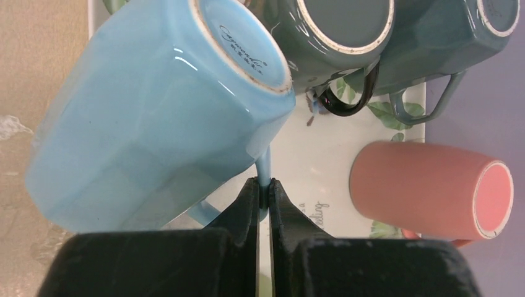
(1) Seen in this image, does the light blue mug at <174, 103> lie left or right of the gripper?
Solution: left
(2) If we drive the gripper forward 0.8 in, do the fingertips stop short of the point where they'd be even with the pink mug at <433, 189>?
Solution: yep
(3) To place the green mug at <451, 33> at the light blue mug at <174, 103>, would a person move it down or up in the picture?
Solution: down
(4) To be at the green mug at <451, 33>, must the light blue mug at <174, 103> go farther from the camera or closer to it?
Solution: farther
(5) gripper close to the green mug at <451, 33>: should it move right or left to line up?
Solution: right
(6) Left or right in the image: which way should the pink mug at <433, 189> be moved to line up with the gripper?
Solution: left
